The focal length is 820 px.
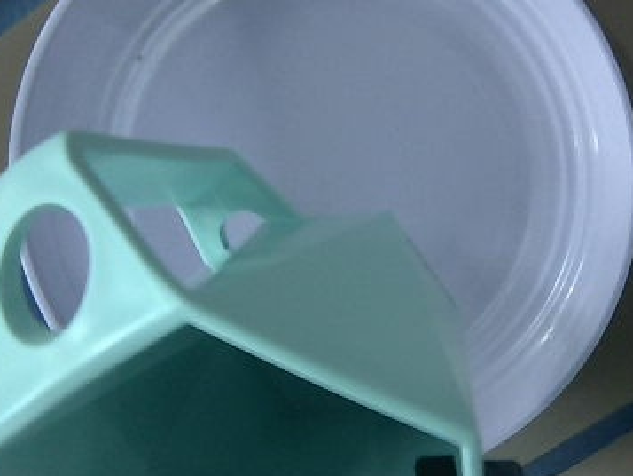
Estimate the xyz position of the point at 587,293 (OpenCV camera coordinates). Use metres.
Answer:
(0.089, 0.018, 0.263)

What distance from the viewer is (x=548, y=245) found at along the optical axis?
27.3 cm

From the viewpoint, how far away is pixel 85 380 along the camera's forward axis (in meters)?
0.148

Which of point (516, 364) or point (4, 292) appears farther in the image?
point (516, 364)

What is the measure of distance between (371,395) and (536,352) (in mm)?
163

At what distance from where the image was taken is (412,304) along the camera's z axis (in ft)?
0.549

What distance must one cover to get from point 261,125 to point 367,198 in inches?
1.72

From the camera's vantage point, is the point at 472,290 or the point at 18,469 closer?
the point at 18,469

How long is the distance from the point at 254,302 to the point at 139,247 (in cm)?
2.2

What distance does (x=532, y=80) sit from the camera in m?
0.261

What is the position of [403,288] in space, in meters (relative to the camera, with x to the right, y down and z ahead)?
(0.018, 0.011, 0.174)

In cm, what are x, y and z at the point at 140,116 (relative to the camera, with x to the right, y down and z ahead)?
(-5.9, -4.1, 28.3)

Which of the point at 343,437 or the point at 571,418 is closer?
the point at 343,437

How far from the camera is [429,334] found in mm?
155

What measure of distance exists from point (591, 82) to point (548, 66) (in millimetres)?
15

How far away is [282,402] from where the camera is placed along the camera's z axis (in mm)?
228

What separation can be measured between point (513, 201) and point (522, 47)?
52mm

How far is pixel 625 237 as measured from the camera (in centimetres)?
25.2

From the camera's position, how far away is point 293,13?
27.2 cm

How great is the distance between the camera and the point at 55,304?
0.283 metres

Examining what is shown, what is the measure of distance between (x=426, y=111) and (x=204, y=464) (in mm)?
138

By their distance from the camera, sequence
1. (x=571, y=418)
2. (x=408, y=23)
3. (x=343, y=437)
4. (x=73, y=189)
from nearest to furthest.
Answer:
1. (x=73, y=189)
2. (x=343, y=437)
3. (x=408, y=23)
4. (x=571, y=418)

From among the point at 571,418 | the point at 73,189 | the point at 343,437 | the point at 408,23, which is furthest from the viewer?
the point at 571,418
